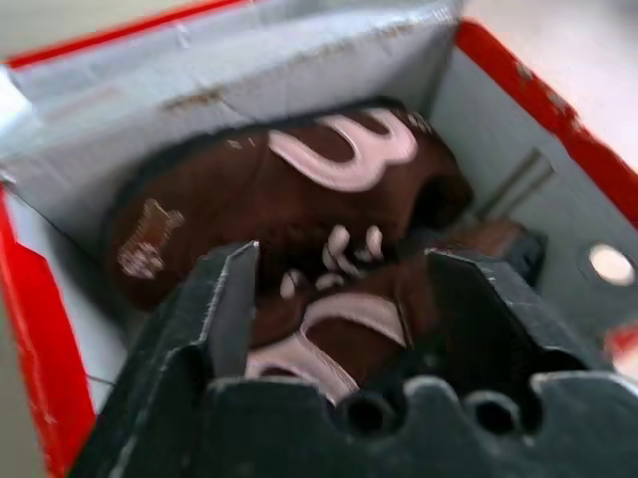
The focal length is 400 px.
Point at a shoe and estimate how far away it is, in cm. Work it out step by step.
Location: (364, 166)
Edges: (106, 238), (458, 169)
Size in the image = √((458 − 106)² + (238 − 169)²) = 359 px
Actual size ≈ 15.7 cm
Depth = focal length × actual size ÷ size in the image = 400 × 15.7 ÷ 359 = 17.5 cm
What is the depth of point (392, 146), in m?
0.171
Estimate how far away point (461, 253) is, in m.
0.087
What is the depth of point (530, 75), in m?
0.150
